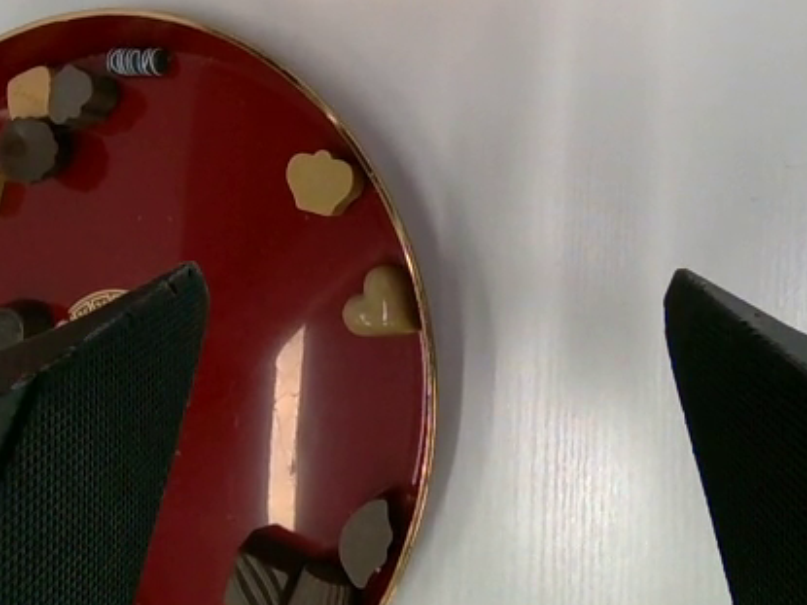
Question: So how far away from us is the red plate at pixel column 312, row 417 in this picture (centimetres)?
Answer: around 29.8 centimeters

Question: what's the side-to-side gap from the fingers to the red plate at pixel column 312, row 417
Measure in centimetres.
Answer: left by 5.0 centimeters

Question: Which way is the chocolate at pixel column 35, row 150 from the gripper, left or right?
Answer: left

Question: How far back from the lens is the chocolate at pixel column 35, row 150 (centimetres)?
Answer: around 32.3 centimeters

